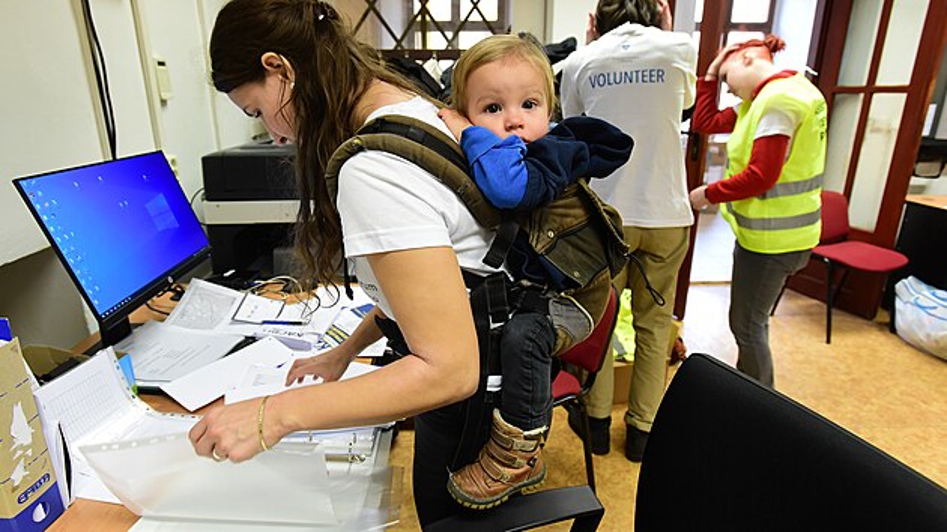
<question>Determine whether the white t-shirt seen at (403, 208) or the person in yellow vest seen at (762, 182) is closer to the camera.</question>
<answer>The white t-shirt</answer>
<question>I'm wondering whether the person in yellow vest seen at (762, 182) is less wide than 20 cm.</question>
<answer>No</answer>
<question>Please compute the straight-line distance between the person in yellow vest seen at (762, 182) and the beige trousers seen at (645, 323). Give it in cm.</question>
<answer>Roughly 69 cm</answer>
